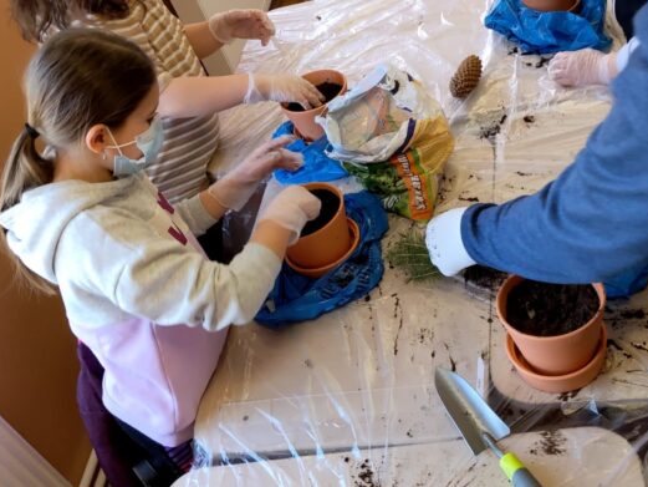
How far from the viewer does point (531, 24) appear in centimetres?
122

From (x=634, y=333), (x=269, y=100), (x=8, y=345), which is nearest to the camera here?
(x=634, y=333)

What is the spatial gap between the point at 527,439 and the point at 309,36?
1.07 metres

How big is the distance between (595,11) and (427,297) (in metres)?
0.64

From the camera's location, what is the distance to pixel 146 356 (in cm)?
94

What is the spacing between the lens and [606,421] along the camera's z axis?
2.54ft

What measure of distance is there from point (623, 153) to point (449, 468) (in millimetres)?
415

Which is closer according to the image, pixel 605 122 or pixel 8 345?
pixel 605 122

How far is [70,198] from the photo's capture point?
842 millimetres

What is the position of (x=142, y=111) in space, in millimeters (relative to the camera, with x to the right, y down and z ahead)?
(-242, -176, 914)

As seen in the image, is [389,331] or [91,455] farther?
[91,455]

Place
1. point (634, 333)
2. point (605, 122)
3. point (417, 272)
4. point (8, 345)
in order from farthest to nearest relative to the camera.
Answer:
point (8, 345) → point (417, 272) → point (634, 333) → point (605, 122)

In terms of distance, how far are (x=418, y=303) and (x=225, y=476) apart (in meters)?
0.34

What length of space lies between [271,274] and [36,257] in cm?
29

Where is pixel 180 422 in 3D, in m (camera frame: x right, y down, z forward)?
(-0.20, 0.25, 0.96)

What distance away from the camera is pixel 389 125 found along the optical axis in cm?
108

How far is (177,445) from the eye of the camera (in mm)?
1020

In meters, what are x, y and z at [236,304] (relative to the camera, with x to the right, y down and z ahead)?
(-0.11, 0.08, 0.87)

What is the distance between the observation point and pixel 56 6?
1.14 metres

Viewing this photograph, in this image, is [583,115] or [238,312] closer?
[238,312]

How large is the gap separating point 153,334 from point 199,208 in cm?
32

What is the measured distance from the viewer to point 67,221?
0.84 meters

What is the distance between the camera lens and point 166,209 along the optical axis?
102 cm
